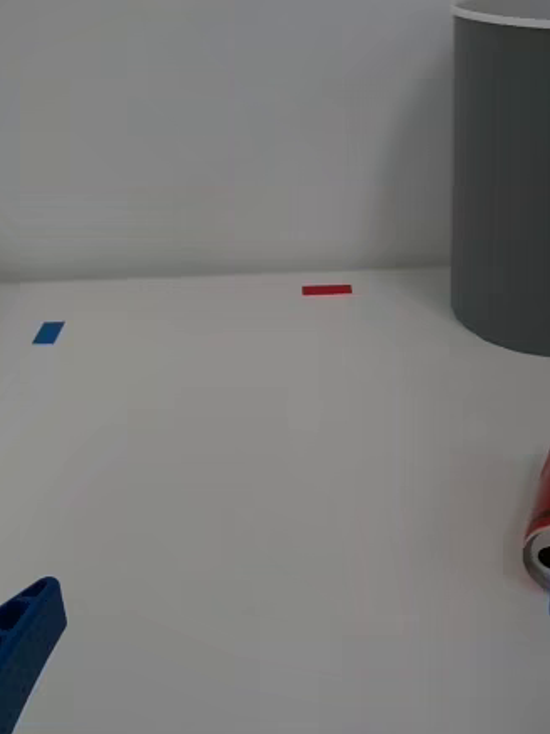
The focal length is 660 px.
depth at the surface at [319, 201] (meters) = 0.611
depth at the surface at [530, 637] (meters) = 0.297
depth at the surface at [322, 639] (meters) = 0.305
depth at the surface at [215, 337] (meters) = 0.549
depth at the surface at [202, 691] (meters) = 0.287
